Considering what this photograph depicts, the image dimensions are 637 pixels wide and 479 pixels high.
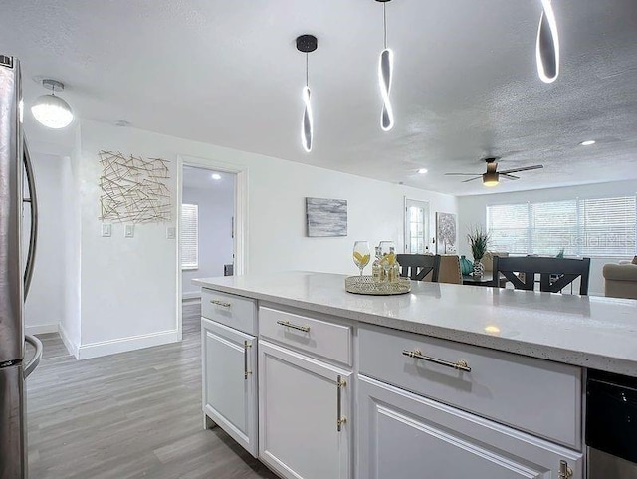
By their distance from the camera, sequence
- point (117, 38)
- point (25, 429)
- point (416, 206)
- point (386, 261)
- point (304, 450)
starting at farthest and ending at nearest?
point (416, 206)
point (117, 38)
point (386, 261)
point (304, 450)
point (25, 429)

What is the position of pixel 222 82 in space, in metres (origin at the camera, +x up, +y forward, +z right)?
(1.12, 2.45, -0.68)

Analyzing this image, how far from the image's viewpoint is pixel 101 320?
329 cm

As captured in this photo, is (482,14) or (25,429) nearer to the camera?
(25,429)

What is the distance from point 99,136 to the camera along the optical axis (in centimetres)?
331

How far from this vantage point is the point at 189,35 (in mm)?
1889

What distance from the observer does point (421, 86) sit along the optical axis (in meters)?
2.53

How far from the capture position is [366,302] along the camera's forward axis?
132 centimetres

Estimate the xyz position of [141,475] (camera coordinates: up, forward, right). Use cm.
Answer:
(-112, 164, -84)

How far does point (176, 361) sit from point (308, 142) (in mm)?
2353

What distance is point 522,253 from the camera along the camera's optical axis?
819 cm

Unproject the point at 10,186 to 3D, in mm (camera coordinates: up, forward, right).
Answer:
(145, 945, -845)

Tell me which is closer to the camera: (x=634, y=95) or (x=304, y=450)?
(x=304, y=450)

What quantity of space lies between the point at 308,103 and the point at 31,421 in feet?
8.33

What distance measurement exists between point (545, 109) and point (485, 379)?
299cm

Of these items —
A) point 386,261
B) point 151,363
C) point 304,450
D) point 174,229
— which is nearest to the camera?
point 304,450

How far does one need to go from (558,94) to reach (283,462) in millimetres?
3123

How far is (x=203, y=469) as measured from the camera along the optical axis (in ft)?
5.50

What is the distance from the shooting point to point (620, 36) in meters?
1.89

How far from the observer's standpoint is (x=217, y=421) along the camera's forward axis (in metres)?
1.88

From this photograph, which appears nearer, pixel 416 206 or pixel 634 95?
pixel 634 95

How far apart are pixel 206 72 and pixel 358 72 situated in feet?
3.34

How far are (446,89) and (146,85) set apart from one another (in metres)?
2.21
